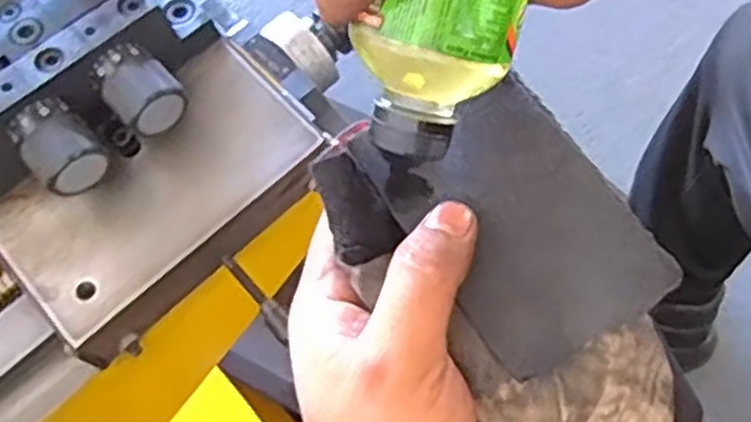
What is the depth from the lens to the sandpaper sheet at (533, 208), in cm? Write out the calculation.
Opposite edges: (459, 110), (628, 322)
True size across the line of sight ≈ 9.9 cm
Size in pixels = √((628 - 459)² + (322 - 110)²) = 271 px
Focal length ≈ 770 px
Depth = focal length · true size / size in pixels = 770 · 9.9 / 271 = 28.1 cm
